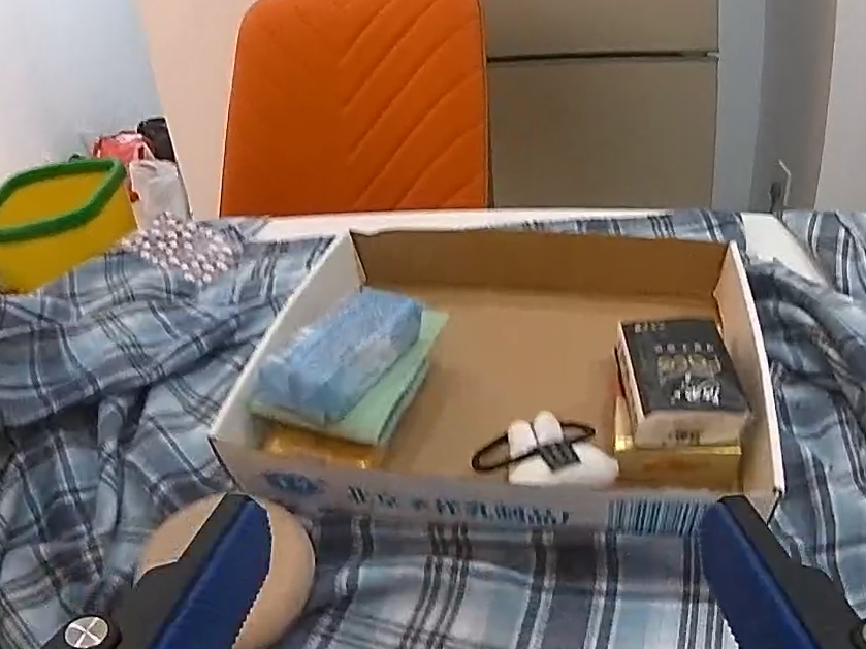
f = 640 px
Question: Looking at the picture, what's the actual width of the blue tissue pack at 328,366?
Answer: roughly 4.1 cm

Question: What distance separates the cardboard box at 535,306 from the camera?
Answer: roughly 38.2 cm

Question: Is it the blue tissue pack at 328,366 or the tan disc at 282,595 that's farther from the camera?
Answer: the blue tissue pack

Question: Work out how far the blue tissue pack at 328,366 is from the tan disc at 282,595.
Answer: roughly 9.9 cm

